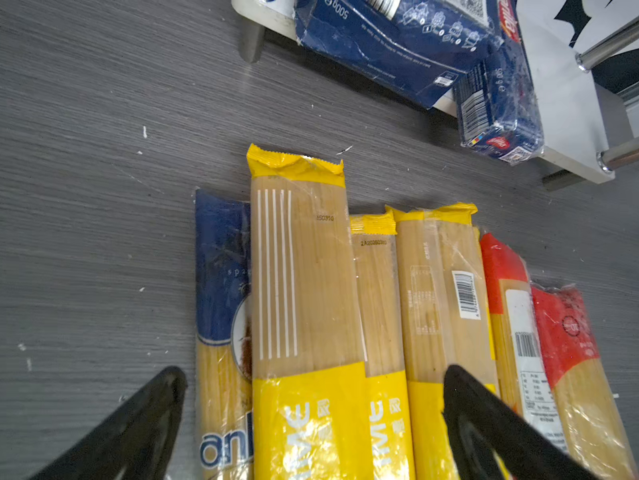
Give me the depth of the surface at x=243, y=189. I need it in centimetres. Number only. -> 23.6
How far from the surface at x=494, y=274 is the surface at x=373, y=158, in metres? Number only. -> 0.170
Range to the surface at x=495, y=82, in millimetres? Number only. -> 237
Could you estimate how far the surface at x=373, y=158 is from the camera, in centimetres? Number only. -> 30.1
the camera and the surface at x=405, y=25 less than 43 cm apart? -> yes
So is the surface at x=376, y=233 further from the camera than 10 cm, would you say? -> yes
